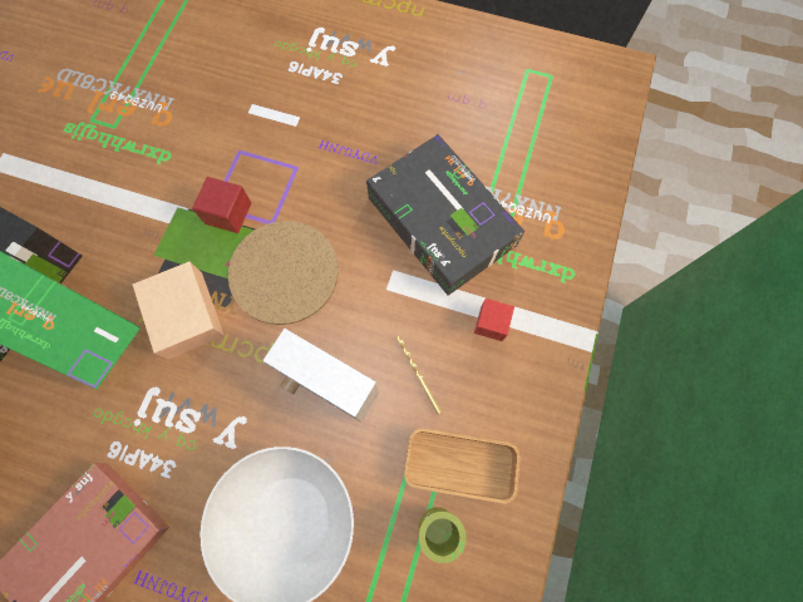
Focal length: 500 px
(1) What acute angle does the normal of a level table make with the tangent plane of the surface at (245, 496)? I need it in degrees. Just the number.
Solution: 38
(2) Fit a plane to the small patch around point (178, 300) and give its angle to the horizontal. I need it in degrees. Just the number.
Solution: 0
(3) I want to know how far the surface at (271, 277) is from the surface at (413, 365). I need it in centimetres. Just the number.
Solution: 13.9
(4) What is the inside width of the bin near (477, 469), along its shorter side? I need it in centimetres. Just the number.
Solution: 3.7
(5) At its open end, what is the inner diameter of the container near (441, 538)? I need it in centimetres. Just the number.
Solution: 2.2
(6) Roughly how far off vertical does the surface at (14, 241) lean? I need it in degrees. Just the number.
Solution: 90
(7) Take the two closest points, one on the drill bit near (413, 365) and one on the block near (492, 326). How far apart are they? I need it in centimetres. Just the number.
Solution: 5.4
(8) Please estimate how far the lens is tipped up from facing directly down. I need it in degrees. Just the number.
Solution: 17
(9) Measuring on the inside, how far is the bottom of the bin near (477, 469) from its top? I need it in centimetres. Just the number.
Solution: 1.6
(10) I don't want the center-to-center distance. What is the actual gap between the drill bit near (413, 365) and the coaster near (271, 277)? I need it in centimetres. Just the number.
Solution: 6.5
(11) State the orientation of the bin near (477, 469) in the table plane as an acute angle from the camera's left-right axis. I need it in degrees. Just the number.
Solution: 9
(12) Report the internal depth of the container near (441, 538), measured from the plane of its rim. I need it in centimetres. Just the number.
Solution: 4.0
